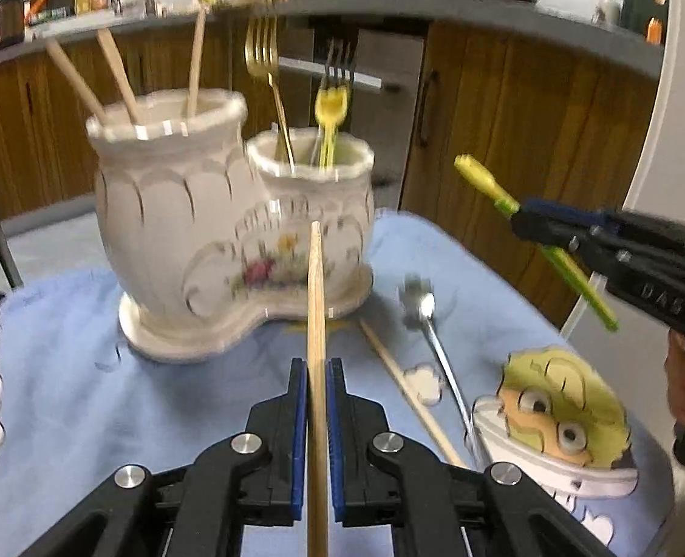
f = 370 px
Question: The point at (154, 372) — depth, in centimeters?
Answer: 21 cm

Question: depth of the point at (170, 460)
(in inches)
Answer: 6 in

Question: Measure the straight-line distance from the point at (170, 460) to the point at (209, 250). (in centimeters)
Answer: 11 cm

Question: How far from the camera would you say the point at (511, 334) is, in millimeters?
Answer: 278 mm

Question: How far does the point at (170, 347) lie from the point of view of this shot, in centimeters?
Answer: 20 cm

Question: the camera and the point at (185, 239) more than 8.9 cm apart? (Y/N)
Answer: Y

